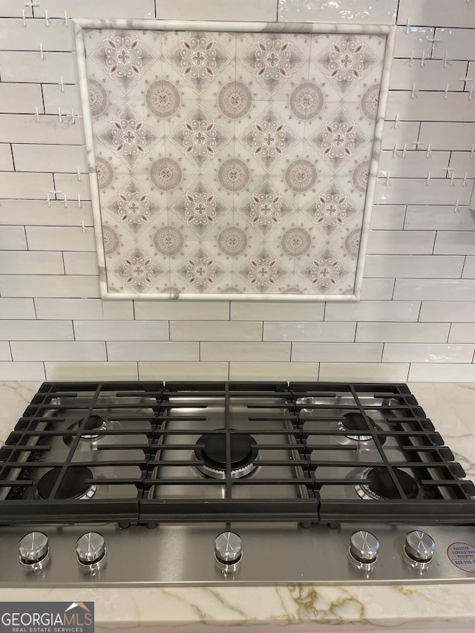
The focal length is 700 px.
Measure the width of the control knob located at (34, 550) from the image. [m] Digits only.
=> 0.05
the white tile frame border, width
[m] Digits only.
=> 0.60
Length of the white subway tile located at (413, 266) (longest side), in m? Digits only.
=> 0.22
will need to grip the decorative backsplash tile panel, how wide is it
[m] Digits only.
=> 0.60
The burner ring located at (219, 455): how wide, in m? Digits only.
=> 0.13
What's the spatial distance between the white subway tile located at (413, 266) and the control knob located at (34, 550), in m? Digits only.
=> 1.00
